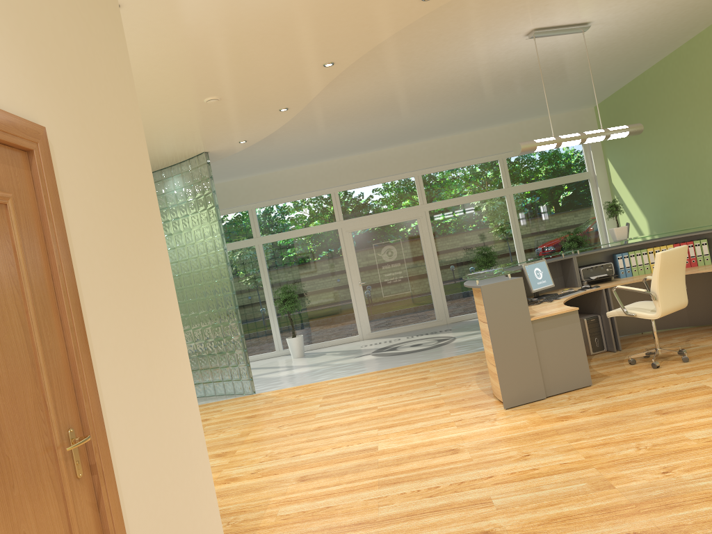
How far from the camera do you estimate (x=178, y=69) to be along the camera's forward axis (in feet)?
16.9

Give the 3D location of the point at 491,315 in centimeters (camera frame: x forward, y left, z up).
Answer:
(525, -116, -41)

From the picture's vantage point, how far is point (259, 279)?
1199cm

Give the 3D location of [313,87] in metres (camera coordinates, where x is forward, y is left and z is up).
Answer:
(6.40, 0.44, 1.87)

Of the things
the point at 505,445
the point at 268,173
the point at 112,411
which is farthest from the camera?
the point at 268,173

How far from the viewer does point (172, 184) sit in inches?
347

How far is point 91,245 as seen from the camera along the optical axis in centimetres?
229

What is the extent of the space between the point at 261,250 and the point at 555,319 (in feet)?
24.6

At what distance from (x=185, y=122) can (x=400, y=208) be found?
5.80 meters

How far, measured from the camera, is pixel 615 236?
23.8ft

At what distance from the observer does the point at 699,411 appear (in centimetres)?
428

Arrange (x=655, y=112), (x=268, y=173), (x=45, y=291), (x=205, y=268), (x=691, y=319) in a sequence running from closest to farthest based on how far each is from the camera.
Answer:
(x=45, y=291) → (x=691, y=319) → (x=205, y=268) → (x=655, y=112) → (x=268, y=173)

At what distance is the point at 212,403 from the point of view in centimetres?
829

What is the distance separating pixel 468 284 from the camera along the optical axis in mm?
5804

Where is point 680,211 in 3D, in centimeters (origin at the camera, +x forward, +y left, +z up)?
(917, -483, 82)

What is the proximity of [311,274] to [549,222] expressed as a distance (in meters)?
4.67

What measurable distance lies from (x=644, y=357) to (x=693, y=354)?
43cm

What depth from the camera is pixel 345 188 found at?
11.9m

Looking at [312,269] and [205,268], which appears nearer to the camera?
[205,268]

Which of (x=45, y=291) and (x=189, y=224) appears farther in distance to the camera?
(x=189, y=224)

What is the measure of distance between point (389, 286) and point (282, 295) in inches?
83.2

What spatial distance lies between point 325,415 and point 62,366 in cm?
460

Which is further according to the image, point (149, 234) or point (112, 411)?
point (149, 234)
